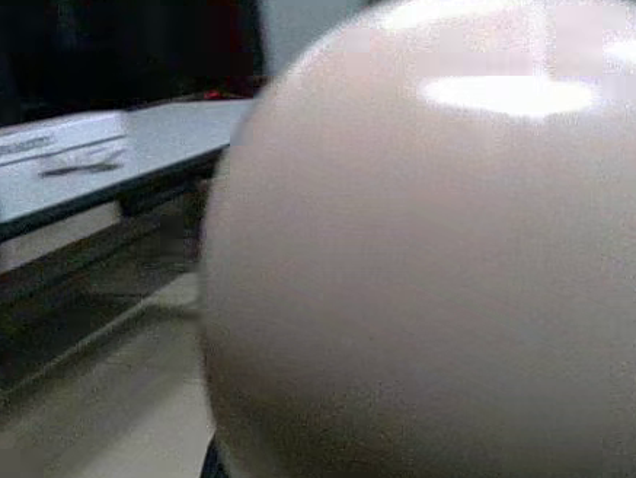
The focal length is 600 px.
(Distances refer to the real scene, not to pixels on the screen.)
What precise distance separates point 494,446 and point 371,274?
0.02 m

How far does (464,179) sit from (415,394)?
0.077 ft

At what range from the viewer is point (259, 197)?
0.248ft

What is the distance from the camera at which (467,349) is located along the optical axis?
0.06m

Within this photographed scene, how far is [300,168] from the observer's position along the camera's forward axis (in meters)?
0.07

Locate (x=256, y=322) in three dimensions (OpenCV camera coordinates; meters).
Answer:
(-0.008, 0.011, 0.075)

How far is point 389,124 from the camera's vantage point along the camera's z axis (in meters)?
0.07

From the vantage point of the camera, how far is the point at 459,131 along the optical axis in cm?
6.4

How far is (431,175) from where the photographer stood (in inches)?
2.46

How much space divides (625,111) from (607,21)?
0.060 ft

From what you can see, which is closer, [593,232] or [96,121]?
[593,232]

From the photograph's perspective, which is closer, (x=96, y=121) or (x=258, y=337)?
(x=258, y=337)

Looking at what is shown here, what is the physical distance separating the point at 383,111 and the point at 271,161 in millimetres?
16

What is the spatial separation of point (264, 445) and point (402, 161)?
0.04 metres

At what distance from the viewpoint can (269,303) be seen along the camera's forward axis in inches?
2.85

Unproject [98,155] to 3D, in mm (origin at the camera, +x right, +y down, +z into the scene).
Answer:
(-366, -139, 993)

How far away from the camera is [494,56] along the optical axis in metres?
0.07

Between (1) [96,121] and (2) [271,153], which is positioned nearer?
(2) [271,153]

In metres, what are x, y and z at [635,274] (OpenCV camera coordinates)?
(0.033, 0.004, 0.060)

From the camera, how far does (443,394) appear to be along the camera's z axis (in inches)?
2.40
